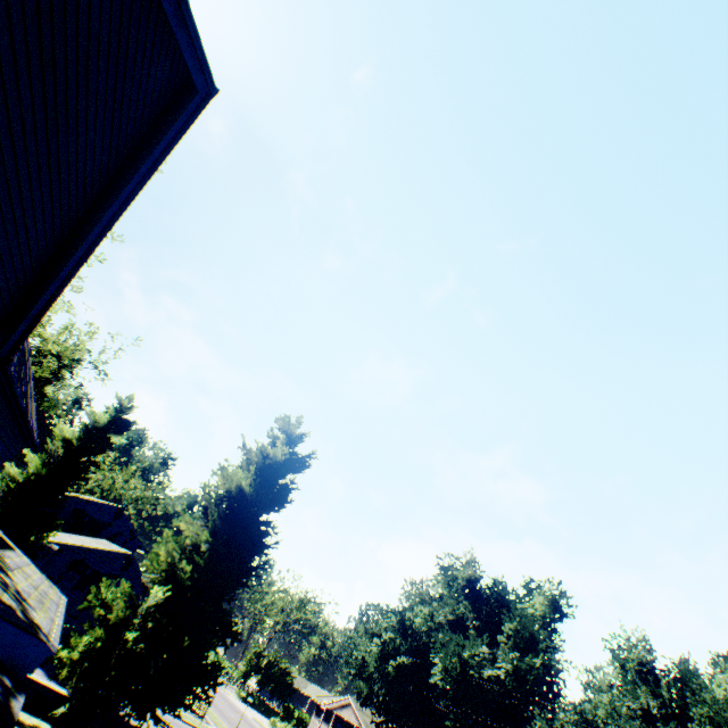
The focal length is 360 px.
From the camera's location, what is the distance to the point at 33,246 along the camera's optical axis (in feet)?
21.8

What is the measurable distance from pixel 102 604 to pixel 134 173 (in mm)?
18135

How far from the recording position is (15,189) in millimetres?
5457

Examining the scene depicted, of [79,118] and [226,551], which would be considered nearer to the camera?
[79,118]

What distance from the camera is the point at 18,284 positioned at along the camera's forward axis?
7102 millimetres

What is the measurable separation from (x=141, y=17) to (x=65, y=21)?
3.74 ft

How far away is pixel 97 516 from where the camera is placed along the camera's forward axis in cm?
4019

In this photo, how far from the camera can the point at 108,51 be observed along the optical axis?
503 cm

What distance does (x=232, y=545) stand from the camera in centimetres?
1850

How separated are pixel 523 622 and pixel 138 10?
152 feet

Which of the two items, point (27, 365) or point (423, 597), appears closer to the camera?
point (27, 365)

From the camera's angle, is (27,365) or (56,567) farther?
(56,567)

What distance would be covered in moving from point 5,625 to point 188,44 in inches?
385

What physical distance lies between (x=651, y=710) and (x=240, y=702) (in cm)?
5321

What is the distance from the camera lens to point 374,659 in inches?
1452

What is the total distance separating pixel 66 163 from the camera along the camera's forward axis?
19.2 feet

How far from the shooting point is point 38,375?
808 inches

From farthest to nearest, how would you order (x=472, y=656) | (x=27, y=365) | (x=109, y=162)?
(x=472, y=656), (x=27, y=365), (x=109, y=162)

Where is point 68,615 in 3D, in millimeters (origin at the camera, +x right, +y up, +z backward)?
(-24151, -20614, -29781)

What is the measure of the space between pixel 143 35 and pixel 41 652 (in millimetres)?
9987

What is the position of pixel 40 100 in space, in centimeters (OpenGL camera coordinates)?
(-424, 345, -477)

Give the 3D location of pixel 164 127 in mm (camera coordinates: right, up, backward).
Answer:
(-3621, 4281, -6602)

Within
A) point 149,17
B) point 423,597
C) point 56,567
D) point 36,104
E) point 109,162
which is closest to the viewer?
point 36,104
